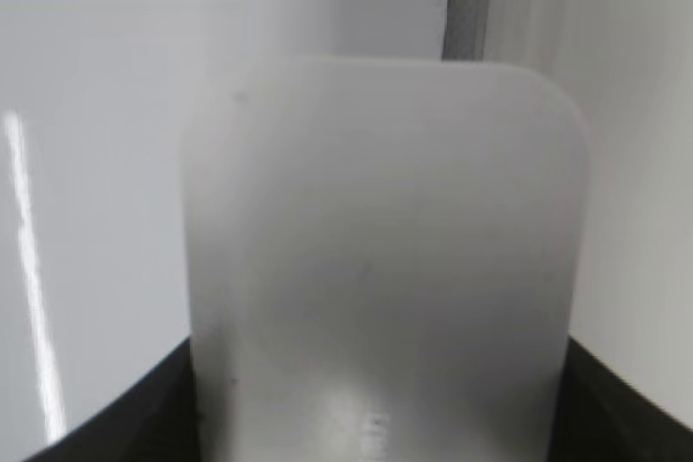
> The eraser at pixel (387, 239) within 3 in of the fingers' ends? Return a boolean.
true
